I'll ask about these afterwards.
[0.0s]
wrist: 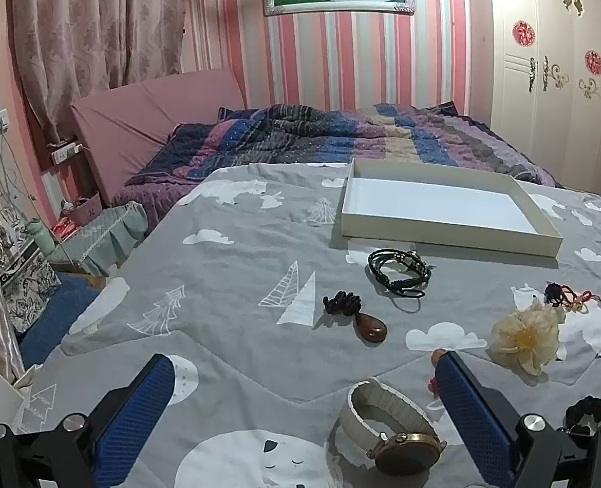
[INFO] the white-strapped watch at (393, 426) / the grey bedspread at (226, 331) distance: 6.9 inches.
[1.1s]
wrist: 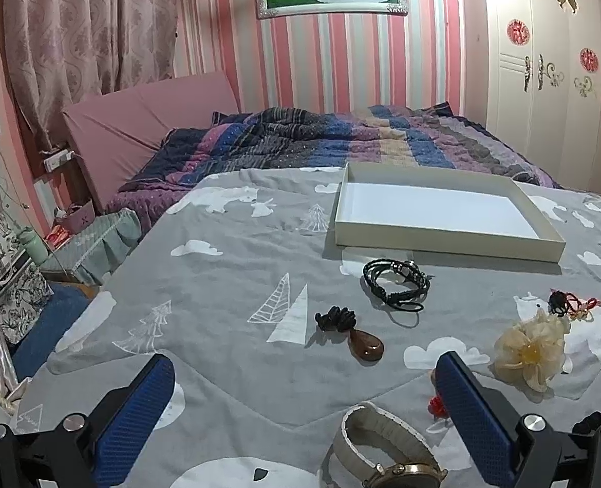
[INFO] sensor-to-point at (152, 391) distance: 3.4 inches.
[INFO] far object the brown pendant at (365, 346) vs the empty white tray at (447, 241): The empty white tray.
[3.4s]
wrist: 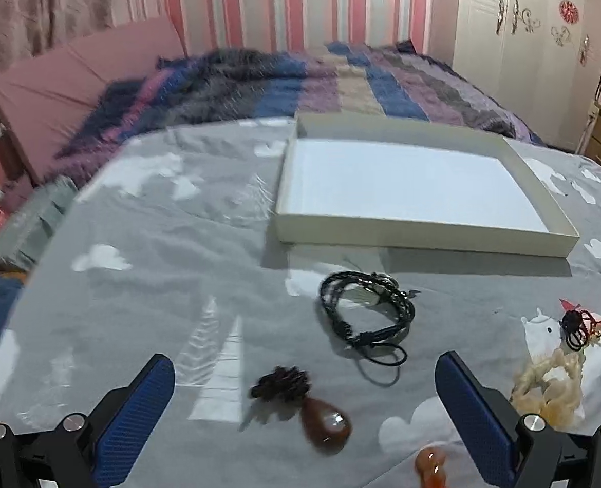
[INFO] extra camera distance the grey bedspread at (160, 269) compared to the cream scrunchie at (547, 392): 4.7 inches.
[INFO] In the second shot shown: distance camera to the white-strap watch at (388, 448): 7.2 inches.
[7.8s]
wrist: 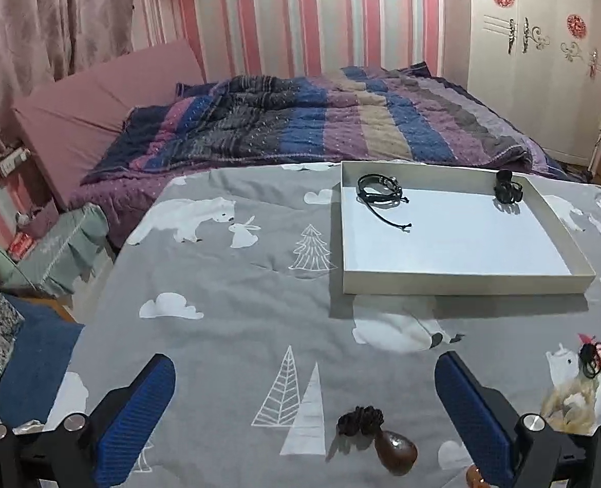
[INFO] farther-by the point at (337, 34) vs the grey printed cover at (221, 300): 78.5 inches.
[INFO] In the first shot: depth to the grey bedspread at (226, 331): 11.4 inches.
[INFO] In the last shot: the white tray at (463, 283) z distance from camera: 11.5 inches.
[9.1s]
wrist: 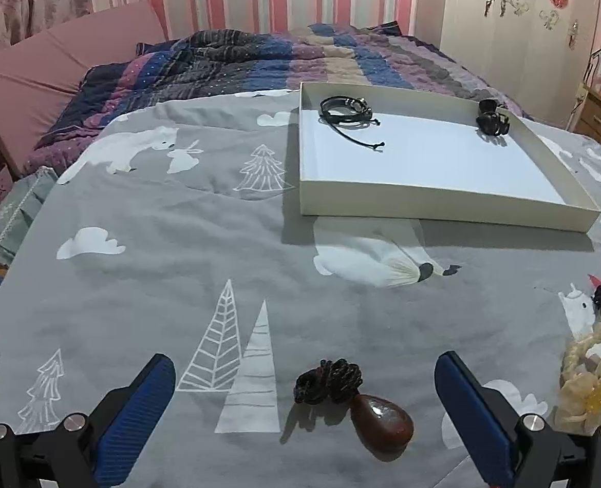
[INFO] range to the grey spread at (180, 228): 9.6 inches.
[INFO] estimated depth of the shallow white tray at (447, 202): 9.3 inches.
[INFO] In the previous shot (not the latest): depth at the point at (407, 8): 81.6 inches.
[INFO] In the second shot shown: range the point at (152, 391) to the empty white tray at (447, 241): 14.4 inches.
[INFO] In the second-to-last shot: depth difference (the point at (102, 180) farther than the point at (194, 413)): 37.8 inches.
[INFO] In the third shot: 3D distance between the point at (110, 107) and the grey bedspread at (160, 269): 57.8 inches.
